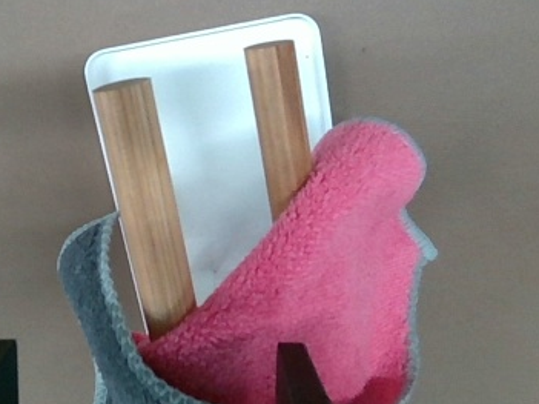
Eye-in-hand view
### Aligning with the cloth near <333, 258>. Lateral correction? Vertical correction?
right: 5.2 centimetres, up: 2.8 centimetres

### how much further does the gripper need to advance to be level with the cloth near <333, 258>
0.6 centimetres

